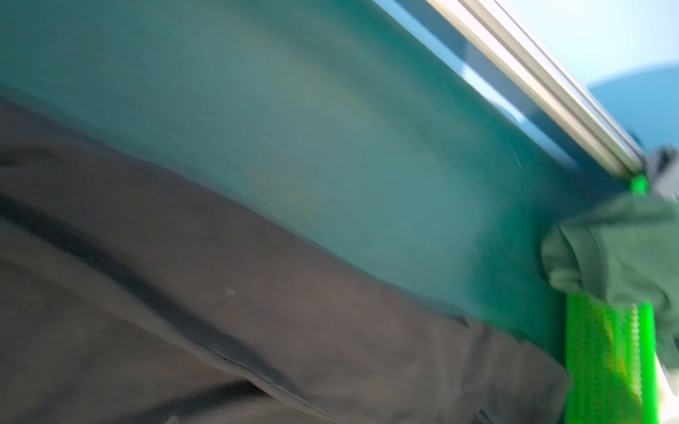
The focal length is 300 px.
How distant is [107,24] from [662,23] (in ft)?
1.614

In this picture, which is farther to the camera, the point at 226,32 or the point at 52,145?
the point at 226,32

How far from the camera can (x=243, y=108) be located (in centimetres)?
24.9

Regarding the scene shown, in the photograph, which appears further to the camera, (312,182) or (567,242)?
(567,242)

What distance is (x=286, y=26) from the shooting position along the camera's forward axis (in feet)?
0.947

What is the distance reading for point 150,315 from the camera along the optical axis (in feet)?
0.594

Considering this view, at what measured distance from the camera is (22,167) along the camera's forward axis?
167 mm

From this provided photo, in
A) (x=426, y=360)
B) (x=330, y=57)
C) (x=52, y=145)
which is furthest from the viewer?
(x=330, y=57)

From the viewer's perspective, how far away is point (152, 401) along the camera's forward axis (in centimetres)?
17.1

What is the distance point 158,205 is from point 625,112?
544 mm

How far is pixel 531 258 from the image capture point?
415 mm

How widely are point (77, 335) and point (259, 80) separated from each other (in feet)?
0.715

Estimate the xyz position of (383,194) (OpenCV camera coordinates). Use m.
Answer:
(0.044, -0.014, 0.305)

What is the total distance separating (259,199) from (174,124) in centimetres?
7.9

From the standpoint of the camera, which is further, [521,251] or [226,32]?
[521,251]

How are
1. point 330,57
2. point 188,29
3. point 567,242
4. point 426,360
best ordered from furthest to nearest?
1. point 567,242
2. point 330,57
3. point 426,360
4. point 188,29

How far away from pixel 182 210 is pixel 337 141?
5.94 inches

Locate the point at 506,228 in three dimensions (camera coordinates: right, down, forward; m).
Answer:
(0.215, 0.022, 0.398)

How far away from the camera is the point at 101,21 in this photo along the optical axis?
0.209 meters

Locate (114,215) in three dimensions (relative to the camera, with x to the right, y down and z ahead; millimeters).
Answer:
(-146, 2, 185)

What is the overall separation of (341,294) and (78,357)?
182mm

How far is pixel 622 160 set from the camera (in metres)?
0.418

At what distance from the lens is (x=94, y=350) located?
163 mm
